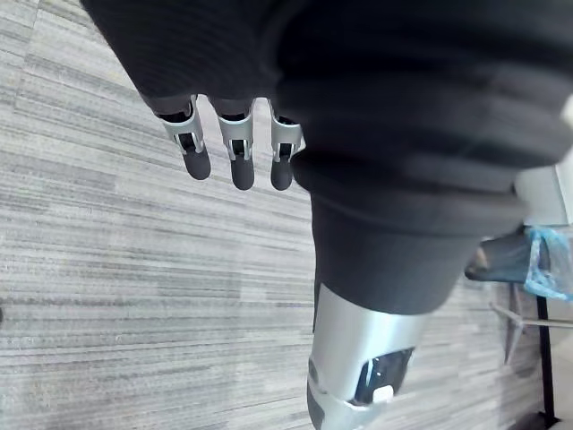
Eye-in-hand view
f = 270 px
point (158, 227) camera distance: 20.8 inches
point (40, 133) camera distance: 17.6 inches
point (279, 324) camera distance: 25.9 inches
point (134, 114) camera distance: 20.7 inches
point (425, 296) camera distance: 2.8 inches
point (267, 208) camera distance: 26.5 inches
